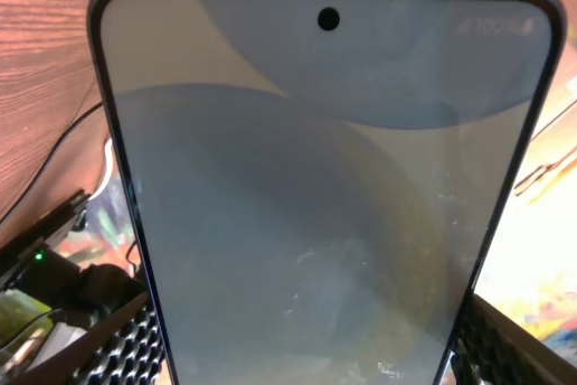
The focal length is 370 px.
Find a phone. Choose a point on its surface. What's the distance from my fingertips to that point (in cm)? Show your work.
Where the fingertips would meet: at (294, 313), depth ≈ 9.5 cm
Phone: at (323, 105), depth ≈ 6.4 cm
Forward = object depth - fingertip depth = 6.4 - 9.5 = -3.1 cm
Right of the fingertips ≈ 0.5 cm
Down from the fingertips ≈ -4.8 cm
Distance = √(forward² + right² + down²) = √((-3.1)² + 0.5² + (-4.8)²) = 5.7 cm
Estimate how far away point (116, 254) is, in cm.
121.5
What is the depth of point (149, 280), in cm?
8.3
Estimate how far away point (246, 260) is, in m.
0.079
